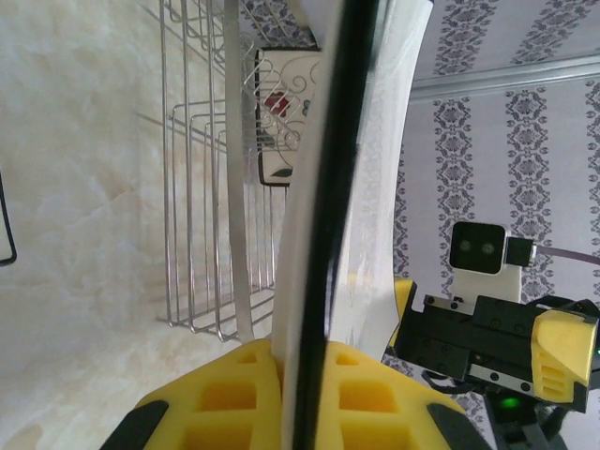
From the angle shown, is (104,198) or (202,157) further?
(202,157)

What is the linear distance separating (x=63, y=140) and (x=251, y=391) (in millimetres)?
267

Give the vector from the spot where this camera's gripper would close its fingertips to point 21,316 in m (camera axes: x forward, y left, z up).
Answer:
(0.136, 0.173, -0.021)

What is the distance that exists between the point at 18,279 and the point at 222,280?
0.890 feet

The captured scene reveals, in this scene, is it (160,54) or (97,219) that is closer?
(97,219)

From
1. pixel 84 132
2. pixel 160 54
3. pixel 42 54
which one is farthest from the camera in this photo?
pixel 160 54

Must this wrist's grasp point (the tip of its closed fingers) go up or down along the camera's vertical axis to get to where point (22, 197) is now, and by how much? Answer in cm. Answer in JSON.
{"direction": "up", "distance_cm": 5.4}

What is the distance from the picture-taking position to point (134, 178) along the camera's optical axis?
0.33m

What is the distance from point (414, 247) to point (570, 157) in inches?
13.01

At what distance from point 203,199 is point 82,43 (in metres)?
0.21

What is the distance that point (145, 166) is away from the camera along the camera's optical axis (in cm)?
34.9

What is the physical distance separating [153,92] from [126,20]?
0.06 meters

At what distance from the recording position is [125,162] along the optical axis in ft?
1.06

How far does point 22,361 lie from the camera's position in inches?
9.02

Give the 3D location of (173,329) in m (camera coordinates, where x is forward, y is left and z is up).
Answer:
(0.382, 0.124, -0.105)

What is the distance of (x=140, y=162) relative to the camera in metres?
0.34

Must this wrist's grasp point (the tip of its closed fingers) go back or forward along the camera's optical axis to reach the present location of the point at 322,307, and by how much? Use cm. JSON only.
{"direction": "back", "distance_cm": 3.6}

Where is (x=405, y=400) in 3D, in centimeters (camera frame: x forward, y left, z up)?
(6.5, -2.0, -3.1)

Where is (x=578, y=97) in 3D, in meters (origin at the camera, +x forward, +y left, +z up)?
(0.681, -0.532, 0.243)

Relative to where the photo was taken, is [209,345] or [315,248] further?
[209,345]

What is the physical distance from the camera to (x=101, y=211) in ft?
0.97

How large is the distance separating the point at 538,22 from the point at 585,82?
8.77 inches

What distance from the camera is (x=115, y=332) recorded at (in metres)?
0.30

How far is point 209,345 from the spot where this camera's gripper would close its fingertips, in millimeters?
384

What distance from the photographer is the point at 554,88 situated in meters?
0.69

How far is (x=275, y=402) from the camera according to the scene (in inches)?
2.54

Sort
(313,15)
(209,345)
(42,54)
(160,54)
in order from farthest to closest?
(313,15) → (209,345) → (160,54) → (42,54)
